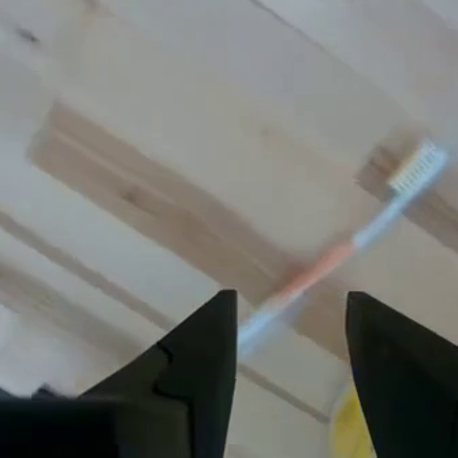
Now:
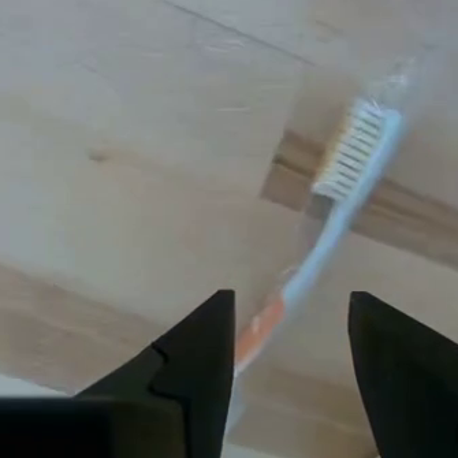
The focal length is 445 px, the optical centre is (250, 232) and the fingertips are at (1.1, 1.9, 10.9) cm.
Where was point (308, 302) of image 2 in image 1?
[365, 248]
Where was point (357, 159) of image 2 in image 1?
[417, 173]
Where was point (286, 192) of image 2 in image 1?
[369, 180]
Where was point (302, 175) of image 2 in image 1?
[381, 173]
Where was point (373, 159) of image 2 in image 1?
[427, 176]
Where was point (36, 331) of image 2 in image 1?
[199, 231]
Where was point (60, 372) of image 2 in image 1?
[205, 259]
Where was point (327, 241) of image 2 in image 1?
[387, 216]
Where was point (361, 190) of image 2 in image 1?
[415, 192]
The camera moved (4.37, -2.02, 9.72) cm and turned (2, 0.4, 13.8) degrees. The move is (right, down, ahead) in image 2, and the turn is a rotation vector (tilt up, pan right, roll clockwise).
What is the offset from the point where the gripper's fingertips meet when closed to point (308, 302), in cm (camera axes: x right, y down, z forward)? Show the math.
Same point in image 1: (365, 248)
Lens distortion: small
Without the rotation = (365, 248) rotated by (-2, -0.4, -13.8) degrees = (364, 236)
Parallax in y = 236 − 302 = -66 px
Pixels from centre = 236 − 232 = 4 px
Depth = (focal length × move down − pixels from centre × move ahead) ÷ parallax = (445 × (-2.02) − 4 × 9.72) ÷ (-66) = (-898.9 − 38.88) ÷ (-66) = -937.78 ÷ (-66) = 14.2 cm
Right of the camera = (x − centre x) × depth ÷ focal length = (308 − 250) × 14.2 ÷ 445 = 1.9 cm
Down from the camera = (y − centre y) × depth ÷ focal length = (302 − 232) × 14.2 ÷ 445 = 2.2 cm
From the fingertips = (right, down, depth) − fingertips = (1.9, 2.2, 14.2) − (1.1, 1.9, 10.9) = (0.8, 0.3, 3.3) cm
Between the fingers? no
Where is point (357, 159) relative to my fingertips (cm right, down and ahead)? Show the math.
Same point in image 1: (417, 173)
Lens distortion: small
Without the rotation = (417, 173) rotated by (-2, -0.4, -13.8) degrees = (396, 151)
Parallax in x = 396 − 357 = 39 px
Pixels from centre = 396 − 250 = 146 px
Depth = (focal length × move right − pixels from centre × move ahead) ÷ parallax = (445 × 4.37 − 146 × 9.72) ÷ 39 = (1944.65 − 1419.12) ÷ 39 = 525.53 ÷ 39 = 13.5 cm
Right of the camera = (x − centre x) × depth ÷ focal length = (357 − 250) × 13.5 ÷ 445 = 3.2 cm
Down from the camera = (y − centre y) × depth ÷ focal length = (159 − 232) × 13.5 ÷ 445 = -2.2 cm
From the fingertips = (right, down, depth) − fingertips = (3.2, -2.2, 13.5) − (1.1, 1.9, 10.9) = (2.1, -4.1, 2.6) cm
Between the fingers? no
